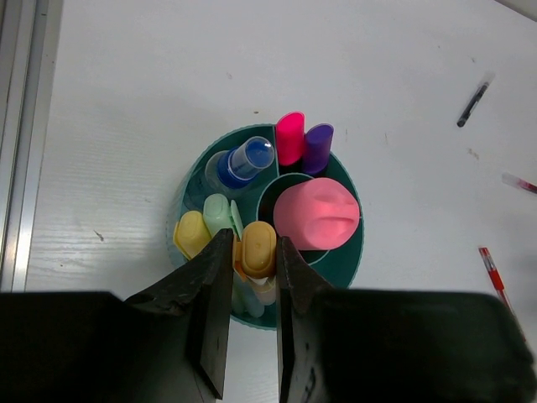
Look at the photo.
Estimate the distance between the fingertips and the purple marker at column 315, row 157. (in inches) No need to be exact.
about 5in

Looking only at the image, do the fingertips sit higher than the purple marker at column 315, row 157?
no

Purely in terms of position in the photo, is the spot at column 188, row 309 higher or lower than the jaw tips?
lower

